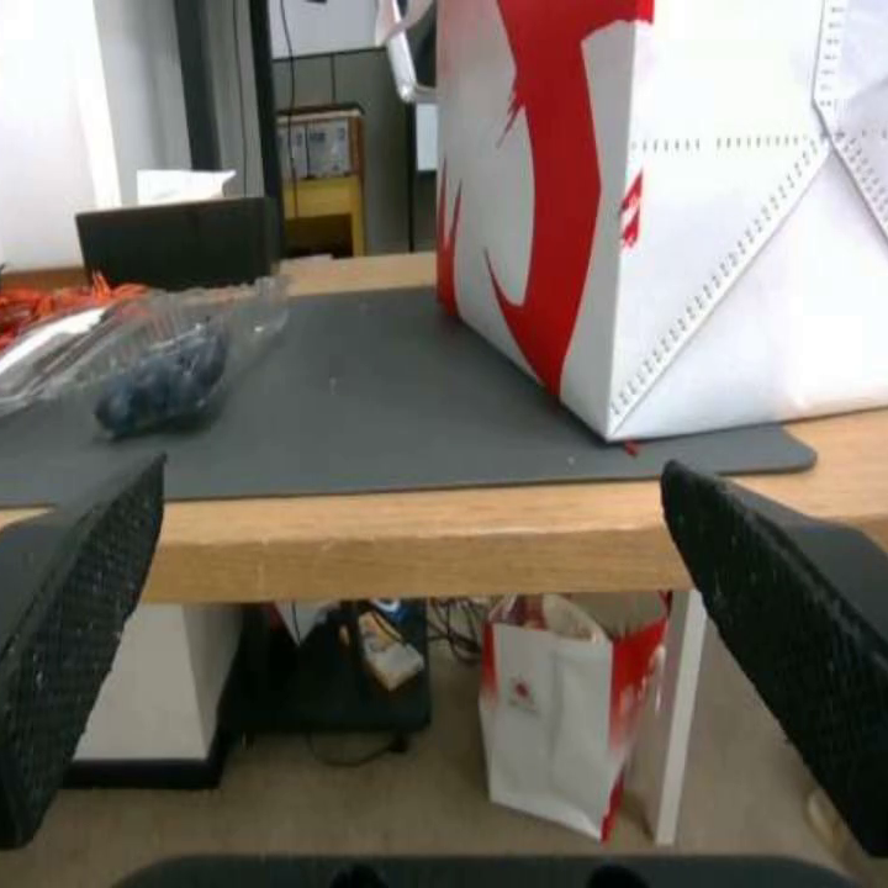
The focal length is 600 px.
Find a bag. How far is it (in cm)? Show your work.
Pixel: (570, 674)
Endpoints: (478, 705), (638, 718)
Size in the image = sqrt((638 - 478)^2 + (718 - 705)^2) = 161 px
True size: about 26.2 cm
Distance = focal length * true size / size in the image = 600 * 26.2 / 161 = 97.6 cm
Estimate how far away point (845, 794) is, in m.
0.076
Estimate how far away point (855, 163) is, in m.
0.257
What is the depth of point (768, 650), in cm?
9.0
